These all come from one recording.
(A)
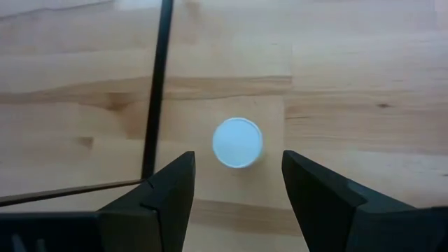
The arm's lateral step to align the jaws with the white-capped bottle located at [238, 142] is 0.3 cm to the left.
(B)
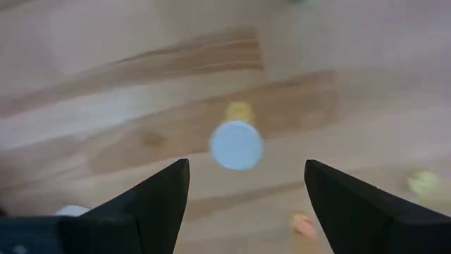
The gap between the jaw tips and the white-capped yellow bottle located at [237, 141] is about 1.5 cm.
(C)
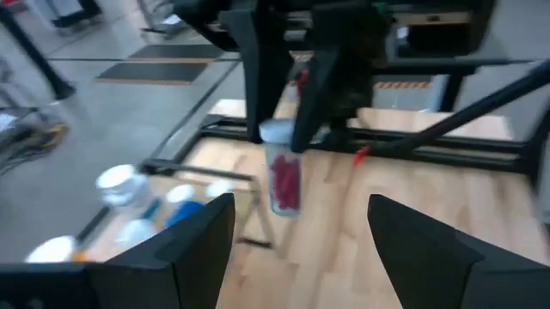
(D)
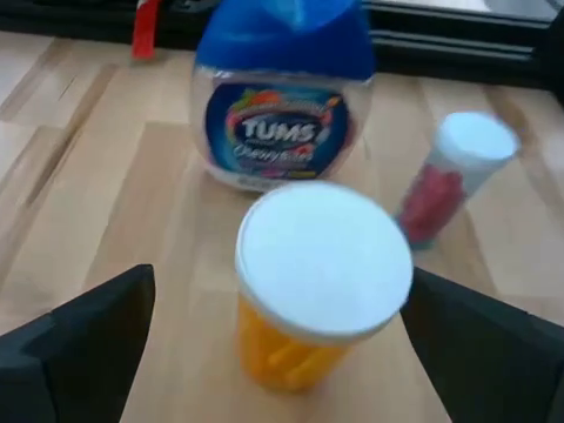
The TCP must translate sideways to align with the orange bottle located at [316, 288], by 0.8 cm to the right.
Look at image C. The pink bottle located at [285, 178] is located 5.5 cm from the end effector's fingertips.
